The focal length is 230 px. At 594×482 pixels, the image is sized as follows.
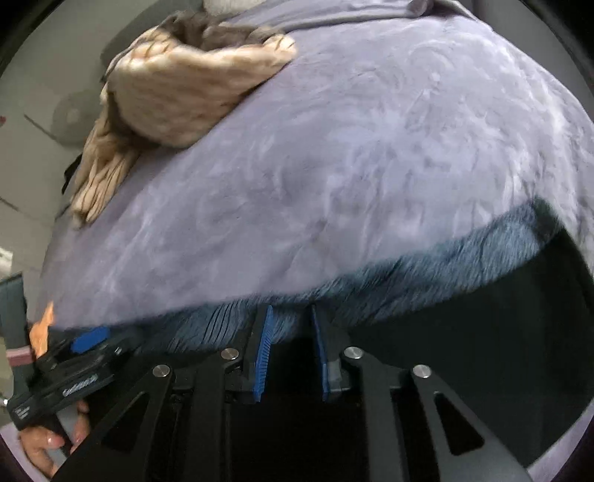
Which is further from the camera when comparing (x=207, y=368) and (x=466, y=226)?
(x=466, y=226)

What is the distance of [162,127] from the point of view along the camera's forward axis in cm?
20.6

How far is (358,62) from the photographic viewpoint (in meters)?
0.16

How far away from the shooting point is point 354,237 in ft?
0.37

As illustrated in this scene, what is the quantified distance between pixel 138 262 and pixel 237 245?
0.11 metres

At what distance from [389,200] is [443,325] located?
0.07 metres

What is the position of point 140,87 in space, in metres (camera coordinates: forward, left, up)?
(0.144, 0.152, 0.166)

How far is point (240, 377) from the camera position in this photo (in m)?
0.07

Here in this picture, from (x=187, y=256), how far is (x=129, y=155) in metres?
0.34

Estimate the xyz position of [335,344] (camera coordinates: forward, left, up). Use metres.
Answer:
(0.083, -0.017, -0.036)

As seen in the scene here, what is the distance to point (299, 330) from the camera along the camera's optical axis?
4.58 inches

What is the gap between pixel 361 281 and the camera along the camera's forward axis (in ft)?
0.37

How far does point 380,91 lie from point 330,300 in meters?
0.16

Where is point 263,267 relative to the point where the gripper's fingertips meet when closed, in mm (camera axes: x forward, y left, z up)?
(1, 18, 28)

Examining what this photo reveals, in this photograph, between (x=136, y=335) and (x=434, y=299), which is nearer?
(x=434, y=299)

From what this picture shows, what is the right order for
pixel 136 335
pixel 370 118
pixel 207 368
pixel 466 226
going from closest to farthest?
pixel 207 368, pixel 466 226, pixel 370 118, pixel 136 335

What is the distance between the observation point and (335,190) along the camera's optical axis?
0.12 meters

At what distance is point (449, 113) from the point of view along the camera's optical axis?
0.12 m

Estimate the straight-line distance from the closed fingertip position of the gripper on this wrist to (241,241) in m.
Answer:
0.06

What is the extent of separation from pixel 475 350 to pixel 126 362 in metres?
0.25

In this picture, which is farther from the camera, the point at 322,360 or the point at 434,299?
the point at 434,299

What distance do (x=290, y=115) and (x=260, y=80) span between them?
0.10 meters

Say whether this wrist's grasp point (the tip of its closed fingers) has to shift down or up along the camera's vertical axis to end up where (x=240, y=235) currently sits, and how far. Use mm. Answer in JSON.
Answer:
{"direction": "up", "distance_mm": 47}

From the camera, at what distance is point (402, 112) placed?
0.13 m

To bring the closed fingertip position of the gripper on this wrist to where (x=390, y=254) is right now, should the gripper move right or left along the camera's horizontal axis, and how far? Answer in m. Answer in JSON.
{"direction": "right", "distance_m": 0.048}

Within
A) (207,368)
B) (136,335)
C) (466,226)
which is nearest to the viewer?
(207,368)

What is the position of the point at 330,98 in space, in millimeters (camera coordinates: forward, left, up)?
(152, -31, 125)
